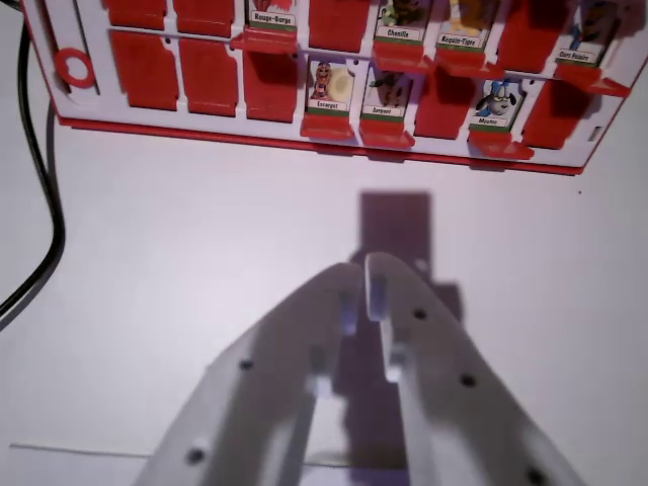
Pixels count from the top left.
Estimate the distance from the camera to the red-and-white game board near <86, 111>.
20.1 centimeters

Find the depth of the spot at pixel <243, 110>.
19.9 centimeters

So how far away from us is the spot at pixel <51, 312> in this picture?
19.5 centimeters

